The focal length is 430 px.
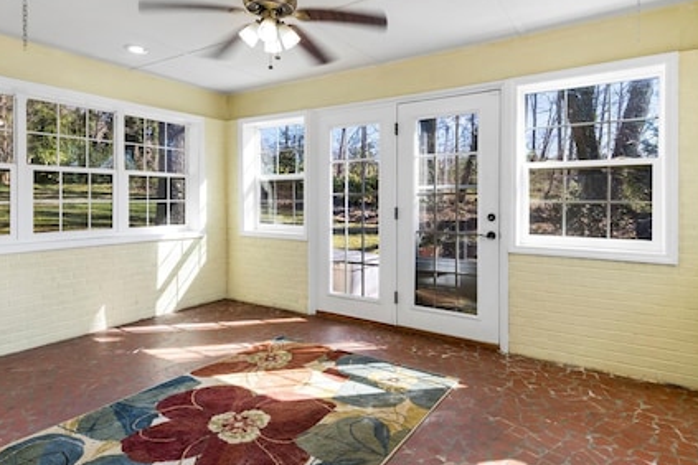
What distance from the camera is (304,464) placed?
224 centimetres

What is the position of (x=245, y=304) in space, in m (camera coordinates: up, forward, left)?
(-0.87, 5.46, 1.29)

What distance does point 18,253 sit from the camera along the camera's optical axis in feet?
12.3

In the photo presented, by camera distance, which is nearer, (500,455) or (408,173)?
(500,455)

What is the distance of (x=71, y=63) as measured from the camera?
393 centimetres

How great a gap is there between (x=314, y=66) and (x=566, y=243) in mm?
2908

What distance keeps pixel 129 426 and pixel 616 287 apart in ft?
11.1

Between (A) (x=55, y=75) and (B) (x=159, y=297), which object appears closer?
(A) (x=55, y=75)

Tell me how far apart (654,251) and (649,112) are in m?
1.02

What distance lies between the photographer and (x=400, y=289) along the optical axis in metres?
4.36

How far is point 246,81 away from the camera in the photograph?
4848 mm

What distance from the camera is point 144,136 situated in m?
4.69

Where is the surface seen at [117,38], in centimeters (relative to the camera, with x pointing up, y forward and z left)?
(166, 353, 196)

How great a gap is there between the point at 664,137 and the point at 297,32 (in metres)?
2.68

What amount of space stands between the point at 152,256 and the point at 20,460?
2725 millimetres

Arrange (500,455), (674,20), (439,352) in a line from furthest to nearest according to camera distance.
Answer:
(439,352) → (674,20) → (500,455)

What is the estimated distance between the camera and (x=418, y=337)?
422 centimetres

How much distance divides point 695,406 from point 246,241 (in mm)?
4478

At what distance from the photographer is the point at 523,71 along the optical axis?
11.4 ft

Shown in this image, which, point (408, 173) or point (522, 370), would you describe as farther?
point (408, 173)

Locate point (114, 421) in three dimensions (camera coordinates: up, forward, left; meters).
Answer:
(-1.09, 2.64, 1.38)

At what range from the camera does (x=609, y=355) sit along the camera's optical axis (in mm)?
3308

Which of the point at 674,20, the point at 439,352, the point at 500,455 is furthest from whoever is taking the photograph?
the point at 439,352
